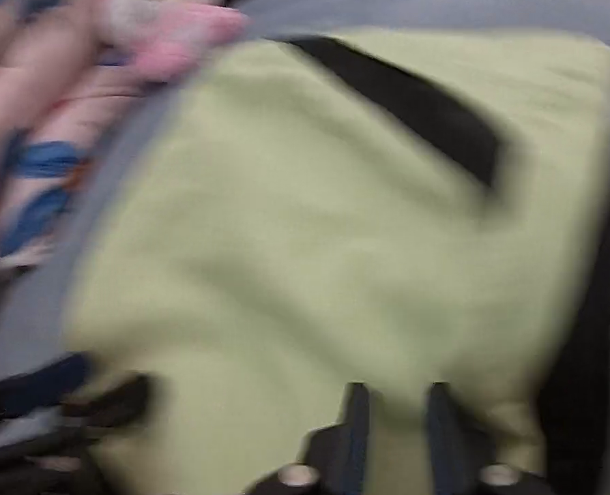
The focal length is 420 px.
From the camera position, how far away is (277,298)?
0.146m

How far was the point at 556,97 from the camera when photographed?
0.448 feet

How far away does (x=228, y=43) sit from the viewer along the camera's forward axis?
507 mm

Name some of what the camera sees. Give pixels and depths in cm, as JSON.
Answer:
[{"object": "green garment", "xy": [288, 253], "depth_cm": 15.2}]

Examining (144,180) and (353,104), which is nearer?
(353,104)

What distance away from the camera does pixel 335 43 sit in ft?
0.680

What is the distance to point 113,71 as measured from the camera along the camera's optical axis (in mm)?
517

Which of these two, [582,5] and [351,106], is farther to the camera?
[582,5]

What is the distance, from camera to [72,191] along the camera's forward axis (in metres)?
0.460

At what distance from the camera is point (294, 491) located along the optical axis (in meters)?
0.069

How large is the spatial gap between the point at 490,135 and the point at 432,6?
1.012 ft

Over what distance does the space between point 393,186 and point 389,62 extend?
75mm

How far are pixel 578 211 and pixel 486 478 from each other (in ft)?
0.299

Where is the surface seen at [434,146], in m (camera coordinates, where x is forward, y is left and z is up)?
(0.144, -0.045, 0.037)

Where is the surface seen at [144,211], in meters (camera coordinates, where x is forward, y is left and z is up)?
(0.197, 0.080, 0.019)

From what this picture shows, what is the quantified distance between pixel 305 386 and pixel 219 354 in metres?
0.040

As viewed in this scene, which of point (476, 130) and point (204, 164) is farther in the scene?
point (204, 164)

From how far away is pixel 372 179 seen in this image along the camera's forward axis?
151 mm
